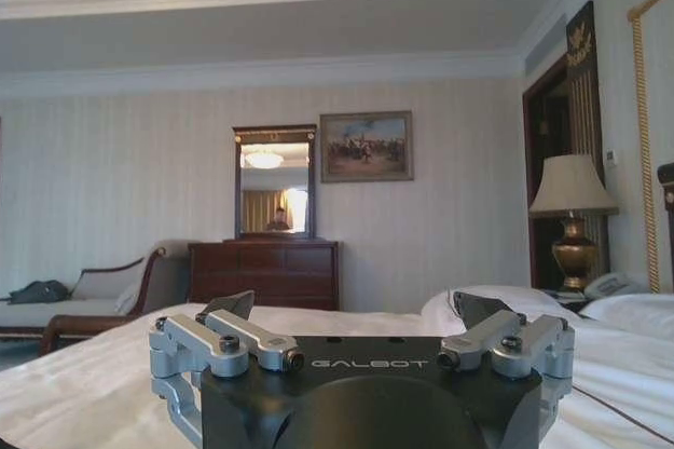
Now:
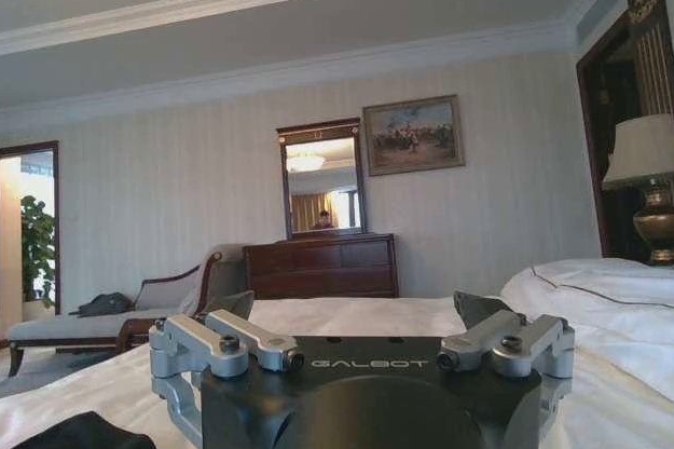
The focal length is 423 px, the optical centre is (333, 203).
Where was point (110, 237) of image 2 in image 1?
[50, 223]
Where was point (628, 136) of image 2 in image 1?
[553, 171]
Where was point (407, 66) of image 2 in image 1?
[366, 78]
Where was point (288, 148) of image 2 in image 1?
[244, 147]
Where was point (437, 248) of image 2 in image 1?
[380, 258]
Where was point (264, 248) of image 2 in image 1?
[211, 247]
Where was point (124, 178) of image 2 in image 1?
[70, 163]
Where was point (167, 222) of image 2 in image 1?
[113, 212]
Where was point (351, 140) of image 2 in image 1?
[305, 146]
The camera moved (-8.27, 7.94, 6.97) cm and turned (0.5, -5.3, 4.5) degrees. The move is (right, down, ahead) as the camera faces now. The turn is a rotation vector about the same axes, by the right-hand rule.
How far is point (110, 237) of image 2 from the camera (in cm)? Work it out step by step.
Match in image 1: (50, 223)
Lens distortion: small
Corrected for the turn = (50, 223) rotated by (-0.5, 5.3, -4.5) degrees = (106, 245)
Shift in y = 245 − 237 = 8 px, too small to triangulate
Depth by eye ≈ 386.0 cm
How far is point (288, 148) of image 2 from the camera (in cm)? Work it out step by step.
Match in image 1: (244, 147)
Lens distortion: small
Corrected for the turn = (244, 147) rotated by (-0.5, 5.3, -4.5) degrees = (280, 157)
Shift in y = 157 − 148 = 9 px, too small to triangulate
Depth by eye ≈ 359.8 cm
